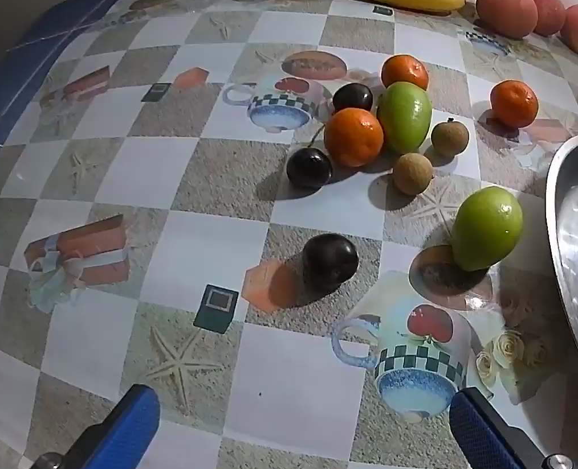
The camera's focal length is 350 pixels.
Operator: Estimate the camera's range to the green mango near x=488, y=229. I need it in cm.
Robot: The camera is 16.6 cm from the green mango near x=488, y=229.
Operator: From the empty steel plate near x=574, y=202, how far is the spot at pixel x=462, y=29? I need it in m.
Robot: Roughly 0.225 m.
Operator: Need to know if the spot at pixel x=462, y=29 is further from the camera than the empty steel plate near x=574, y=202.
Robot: Yep
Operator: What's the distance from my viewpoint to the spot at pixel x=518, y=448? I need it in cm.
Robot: The depth is 6.1 cm.
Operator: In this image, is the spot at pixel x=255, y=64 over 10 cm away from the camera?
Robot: Yep
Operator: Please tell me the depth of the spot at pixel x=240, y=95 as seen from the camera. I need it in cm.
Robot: Maybe 26.2 cm.
